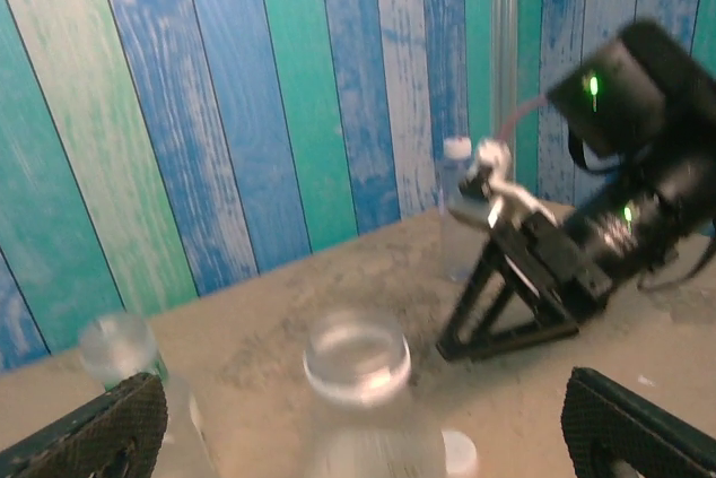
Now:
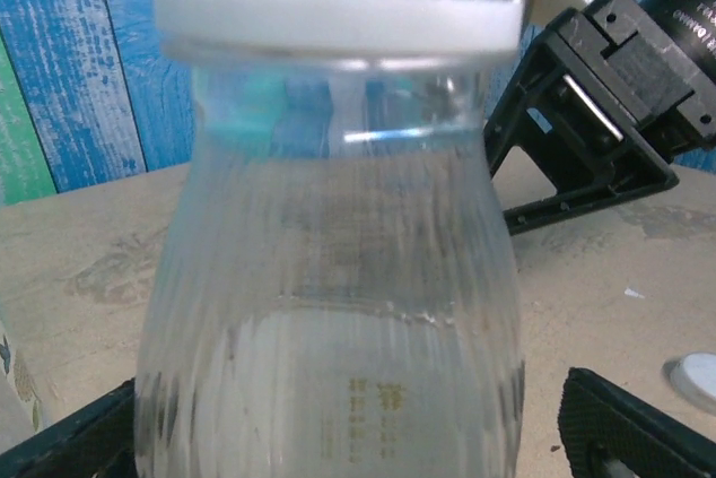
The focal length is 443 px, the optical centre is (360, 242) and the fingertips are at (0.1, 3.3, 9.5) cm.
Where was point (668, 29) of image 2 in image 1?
[575, 230]
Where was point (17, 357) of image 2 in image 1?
[200, 433]
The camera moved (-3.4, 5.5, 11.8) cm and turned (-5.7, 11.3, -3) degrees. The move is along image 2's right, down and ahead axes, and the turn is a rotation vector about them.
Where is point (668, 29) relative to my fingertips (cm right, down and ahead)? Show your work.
Match in image 1: (575, 230)
Lens distortion: small
With the camera's turn undone = (575, 230) rotated by (5.7, -11.3, 3) degrees = (478, 196)
Parallax in x = 478 − 668 = -190 px
Pixels from centre = 478 − 360 = 118 px
Depth = (focal length × move right − pixels from centre × move ahead) ÷ parallax = (443 × (-3.4) − 118 × 11.8) ÷ (-190) = (-1506.2 − 1392.4) ÷ (-190) = -2898.6 ÷ (-190) = 15.3 cm
Right of the camera ≈ 10.8 cm
Down from the camera ≈ -7.4 cm
Offset = (right, down, depth) − fingertips = (10.8, -7.4, 15.3) − (0.1, 3.3, 9.5) = (10.7, -10.7, 5.8) cm
Is that point where the fingertips would close? no
